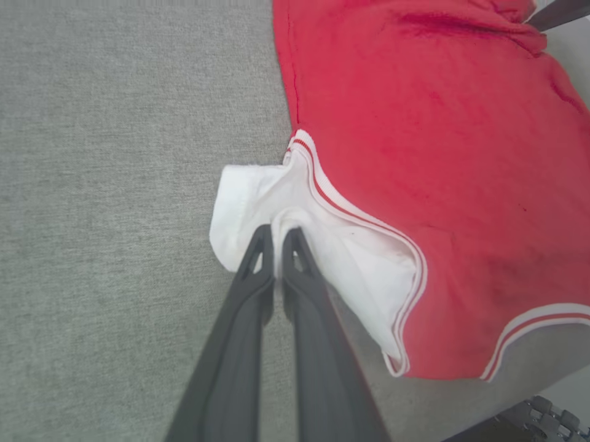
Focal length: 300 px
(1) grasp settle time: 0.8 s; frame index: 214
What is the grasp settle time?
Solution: 0.8 s
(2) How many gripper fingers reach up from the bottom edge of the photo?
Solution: Two fingers
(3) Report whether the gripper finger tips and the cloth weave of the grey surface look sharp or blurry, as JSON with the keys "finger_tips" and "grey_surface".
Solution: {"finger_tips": "blurry", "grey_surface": "sharp"}
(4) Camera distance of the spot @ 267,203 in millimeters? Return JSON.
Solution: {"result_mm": 162}
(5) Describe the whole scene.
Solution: A red garment with white, striped trim lies on a grey fabric-like surface. A dark two-fingered gripper reaches in from the bottom, with its tips at a white part of the garment. Other dark mechanical parts show at the top right and bottom right corners.
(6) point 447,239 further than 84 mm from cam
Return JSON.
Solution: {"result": true}
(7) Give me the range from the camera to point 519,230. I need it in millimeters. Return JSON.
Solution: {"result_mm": 222}
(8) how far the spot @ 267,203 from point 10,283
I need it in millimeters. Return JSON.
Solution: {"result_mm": 128}
